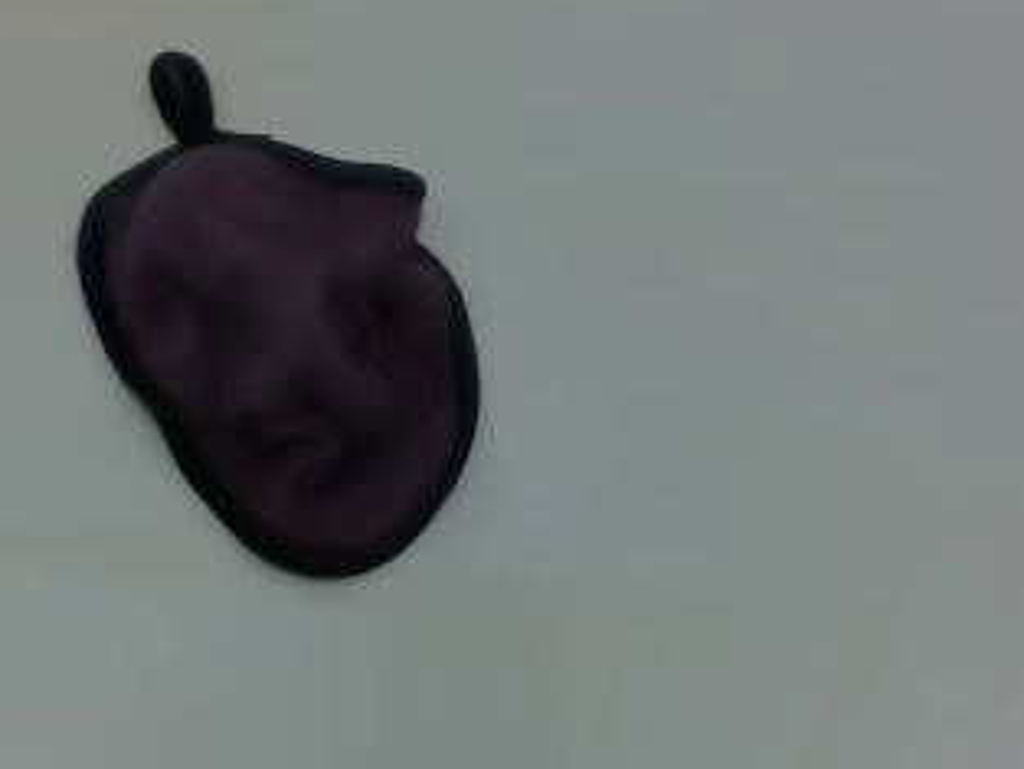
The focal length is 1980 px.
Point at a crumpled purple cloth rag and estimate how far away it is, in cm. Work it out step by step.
Pixel: (289, 351)
Edges: (79, 231), (473, 437)
Span in pixels = sqrt((473 - 79)^2 + (437 - 231)^2) = 445 px
Actual span ≈ 14.4 cm
Depth = focal length * actual span / span in pixels = 1980 * 14.4 / 445 = 64.1 cm
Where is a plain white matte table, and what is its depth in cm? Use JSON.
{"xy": [839, 646], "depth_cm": 57.6}
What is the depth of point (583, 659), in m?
0.565
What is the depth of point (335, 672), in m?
0.555
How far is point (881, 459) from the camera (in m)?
0.614
